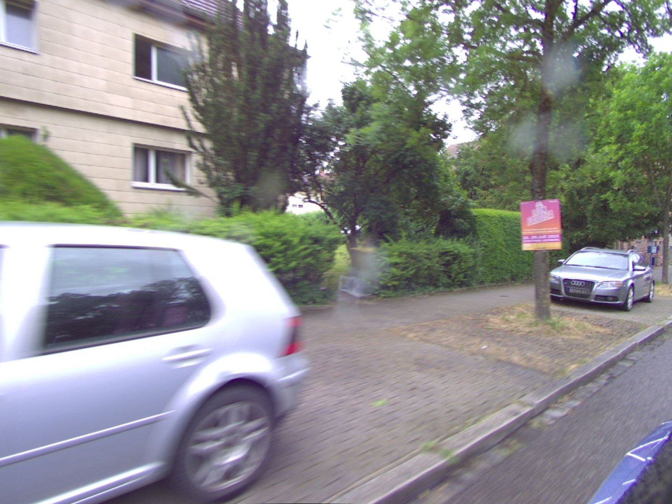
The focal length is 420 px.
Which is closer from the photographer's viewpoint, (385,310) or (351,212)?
(385,310)

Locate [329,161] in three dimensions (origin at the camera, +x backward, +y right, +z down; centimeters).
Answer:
(-1038, -16, -216)

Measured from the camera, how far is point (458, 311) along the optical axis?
334 inches

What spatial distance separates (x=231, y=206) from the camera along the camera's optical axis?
887 cm

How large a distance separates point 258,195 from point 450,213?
658 cm

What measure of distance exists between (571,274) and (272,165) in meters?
7.56

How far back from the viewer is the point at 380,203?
10155 millimetres

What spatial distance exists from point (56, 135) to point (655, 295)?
56.2 feet

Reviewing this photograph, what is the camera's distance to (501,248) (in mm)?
13989

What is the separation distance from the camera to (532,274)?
1617 centimetres

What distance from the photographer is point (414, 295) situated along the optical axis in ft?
33.7

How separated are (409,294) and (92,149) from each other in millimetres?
8362

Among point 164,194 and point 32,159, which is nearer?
point 32,159

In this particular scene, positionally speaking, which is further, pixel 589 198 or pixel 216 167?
pixel 589 198

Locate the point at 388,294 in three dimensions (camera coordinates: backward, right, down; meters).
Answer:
(-9.85, 1.20, 0.94)

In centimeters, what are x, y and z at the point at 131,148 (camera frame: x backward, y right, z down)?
(-1023, -519, -254)

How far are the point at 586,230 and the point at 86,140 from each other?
769 inches

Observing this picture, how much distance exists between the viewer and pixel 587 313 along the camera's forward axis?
917 centimetres

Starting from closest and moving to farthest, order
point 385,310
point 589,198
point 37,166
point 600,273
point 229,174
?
point 37,166 → point 385,310 → point 229,174 → point 600,273 → point 589,198

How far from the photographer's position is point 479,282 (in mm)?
13188

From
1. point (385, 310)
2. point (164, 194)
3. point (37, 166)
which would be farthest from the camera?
point (164, 194)

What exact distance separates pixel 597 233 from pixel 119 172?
18416 mm

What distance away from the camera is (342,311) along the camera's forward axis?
774cm
